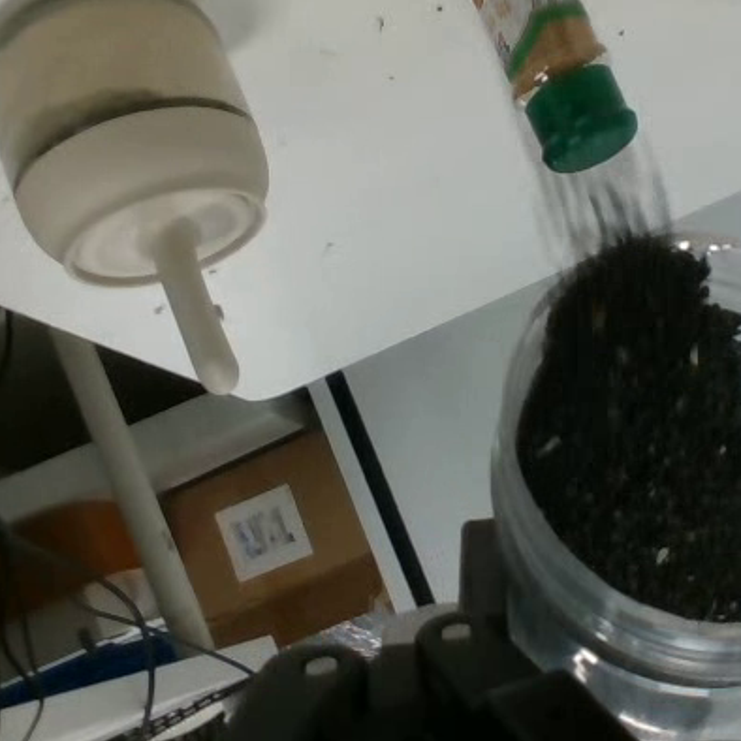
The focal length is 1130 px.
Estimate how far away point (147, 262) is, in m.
0.398
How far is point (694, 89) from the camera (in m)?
0.672
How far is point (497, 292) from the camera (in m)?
0.907
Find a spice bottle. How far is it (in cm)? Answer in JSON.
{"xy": [533, 14], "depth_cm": 39.9}
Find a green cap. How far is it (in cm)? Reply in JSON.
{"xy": [583, 121], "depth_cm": 39.1}
